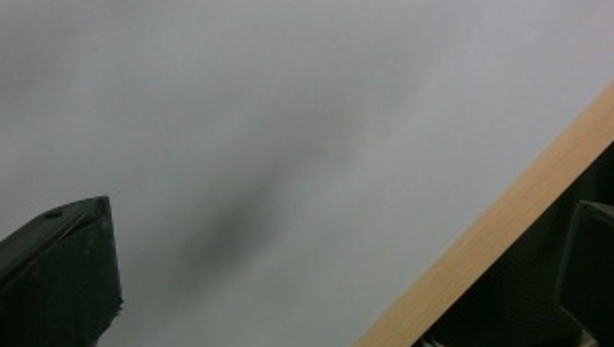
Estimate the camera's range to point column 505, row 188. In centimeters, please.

Around 18.9 cm.

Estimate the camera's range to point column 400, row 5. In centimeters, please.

Around 16.9 cm.

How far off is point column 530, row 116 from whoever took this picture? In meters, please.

Around 0.188 m.

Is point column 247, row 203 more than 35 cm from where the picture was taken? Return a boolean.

False

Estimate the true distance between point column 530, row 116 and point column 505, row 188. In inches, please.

Around 1.2 in.

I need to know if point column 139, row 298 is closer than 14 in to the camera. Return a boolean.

True

